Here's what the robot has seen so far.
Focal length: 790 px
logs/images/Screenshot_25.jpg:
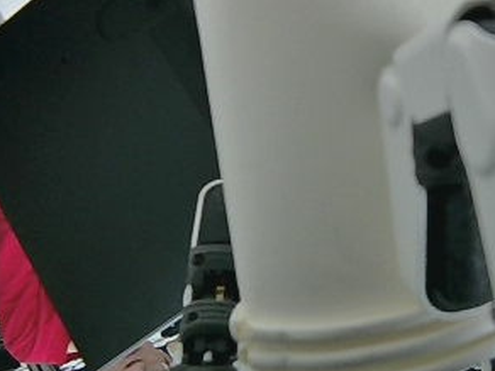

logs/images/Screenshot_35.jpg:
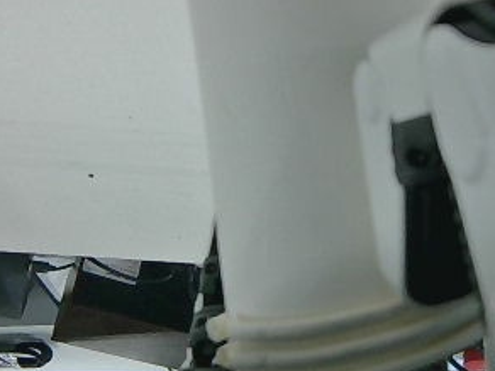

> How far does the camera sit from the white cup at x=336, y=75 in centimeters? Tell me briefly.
I'd say 14.9cm.
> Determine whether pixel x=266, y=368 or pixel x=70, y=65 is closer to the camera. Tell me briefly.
Pixel x=266, y=368, it seems.
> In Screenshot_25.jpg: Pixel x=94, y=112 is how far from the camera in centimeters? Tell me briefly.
69.7cm or so.
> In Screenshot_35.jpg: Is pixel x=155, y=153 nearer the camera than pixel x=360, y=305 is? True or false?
False
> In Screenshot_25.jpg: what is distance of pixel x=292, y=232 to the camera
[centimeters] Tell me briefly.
I'd estimate 14.5cm.
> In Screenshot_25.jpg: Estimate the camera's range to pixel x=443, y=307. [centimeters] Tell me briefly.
Depth: 12.7cm.
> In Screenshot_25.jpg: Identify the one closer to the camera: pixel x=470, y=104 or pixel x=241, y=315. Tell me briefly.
Pixel x=470, y=104 is closest.
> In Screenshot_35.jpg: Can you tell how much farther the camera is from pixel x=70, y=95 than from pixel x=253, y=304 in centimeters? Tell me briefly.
Close to 34.4cm.
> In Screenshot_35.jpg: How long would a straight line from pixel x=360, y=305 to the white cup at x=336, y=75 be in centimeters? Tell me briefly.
4.4cm
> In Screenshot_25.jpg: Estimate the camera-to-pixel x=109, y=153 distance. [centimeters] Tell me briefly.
Somewhere near 68.9cm.
